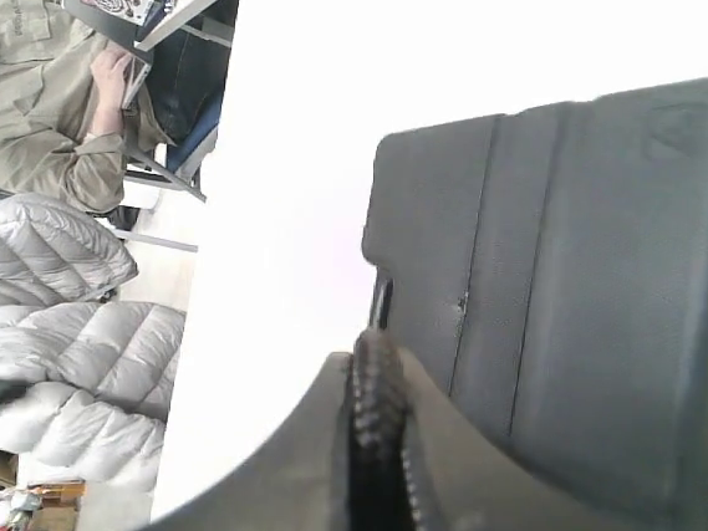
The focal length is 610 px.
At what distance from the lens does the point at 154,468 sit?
2.686 feet

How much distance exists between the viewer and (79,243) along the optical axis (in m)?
0.98

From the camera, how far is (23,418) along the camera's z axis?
30.19 inches

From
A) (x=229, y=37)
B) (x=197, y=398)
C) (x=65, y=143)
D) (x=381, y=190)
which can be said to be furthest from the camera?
(x=65, y=143)

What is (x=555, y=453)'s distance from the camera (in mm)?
253

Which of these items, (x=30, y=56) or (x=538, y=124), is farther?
(x=30, y=56)

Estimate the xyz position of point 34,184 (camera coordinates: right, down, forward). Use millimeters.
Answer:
(-708, -179, 1364)

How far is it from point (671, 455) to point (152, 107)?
1350 millimetres

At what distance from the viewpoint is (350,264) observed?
0.49 m

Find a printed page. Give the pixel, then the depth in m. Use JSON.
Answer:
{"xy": [111, 1], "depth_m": 1.011}

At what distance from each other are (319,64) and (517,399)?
0.42 metres

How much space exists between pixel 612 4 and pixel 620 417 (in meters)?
0.23

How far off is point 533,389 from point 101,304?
31.53 inches

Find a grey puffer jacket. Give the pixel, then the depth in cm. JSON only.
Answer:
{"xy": [56, 340], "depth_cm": 83.9}

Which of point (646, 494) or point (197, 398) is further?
point (197, 398)

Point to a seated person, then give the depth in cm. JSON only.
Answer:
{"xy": [42, 117], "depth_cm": 138.2}

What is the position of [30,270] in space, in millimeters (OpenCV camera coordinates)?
(-506, 8, 966)

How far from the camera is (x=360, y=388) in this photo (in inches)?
3.81

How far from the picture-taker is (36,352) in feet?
2.65

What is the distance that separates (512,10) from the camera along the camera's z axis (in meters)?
0.40
